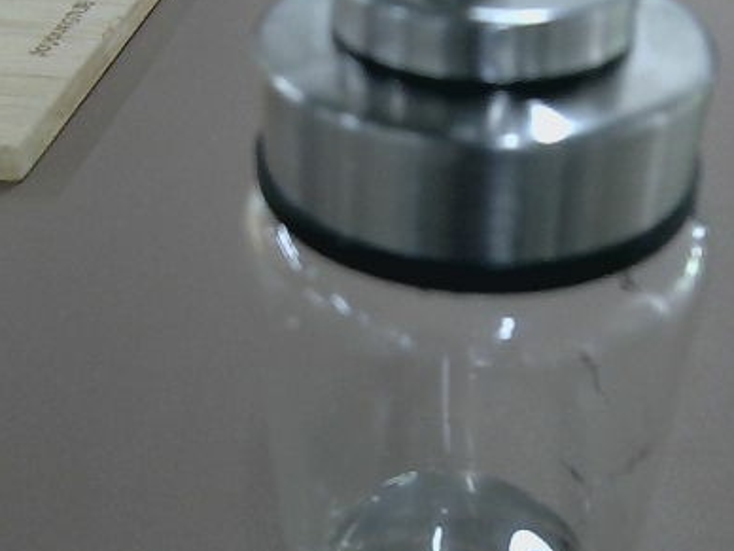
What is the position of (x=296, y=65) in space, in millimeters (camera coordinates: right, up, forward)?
(-7, 21, 90)

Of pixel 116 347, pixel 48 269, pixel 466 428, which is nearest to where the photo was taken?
pixel 466 428

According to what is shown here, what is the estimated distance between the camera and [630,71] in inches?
3.46

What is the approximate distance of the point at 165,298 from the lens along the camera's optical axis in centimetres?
31.9

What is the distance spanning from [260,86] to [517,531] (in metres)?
0.339

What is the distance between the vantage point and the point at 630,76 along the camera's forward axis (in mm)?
87

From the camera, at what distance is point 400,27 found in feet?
0.278

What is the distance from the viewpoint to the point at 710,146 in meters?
0.401

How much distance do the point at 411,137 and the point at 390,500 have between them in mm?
76

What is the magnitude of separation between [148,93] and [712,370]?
0.977 ft

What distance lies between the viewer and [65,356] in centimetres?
29.6

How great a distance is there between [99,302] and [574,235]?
0.260 meters

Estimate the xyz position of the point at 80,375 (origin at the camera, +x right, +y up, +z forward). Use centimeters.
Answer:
(-9.3, -3.3, 28.9)

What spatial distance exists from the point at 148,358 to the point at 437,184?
0.753 ft

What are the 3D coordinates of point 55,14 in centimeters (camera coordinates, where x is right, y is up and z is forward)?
(-16.4, 13.8, 47.8)

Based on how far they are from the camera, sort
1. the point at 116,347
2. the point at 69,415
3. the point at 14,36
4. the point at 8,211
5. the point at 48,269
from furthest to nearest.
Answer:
1. the point at 14,36
2. the point at 8,211
3. the point at 48,269
4. the point at 116,347
5. the point at 69,415

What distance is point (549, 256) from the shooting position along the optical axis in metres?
0.085

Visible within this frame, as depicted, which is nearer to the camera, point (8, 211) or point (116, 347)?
point (116, 347)

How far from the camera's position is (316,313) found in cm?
11.8

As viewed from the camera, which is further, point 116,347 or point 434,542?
point 116,347

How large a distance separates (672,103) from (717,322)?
0.157 meters

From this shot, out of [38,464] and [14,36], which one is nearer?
[38,464]

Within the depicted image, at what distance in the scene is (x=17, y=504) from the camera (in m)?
0.249
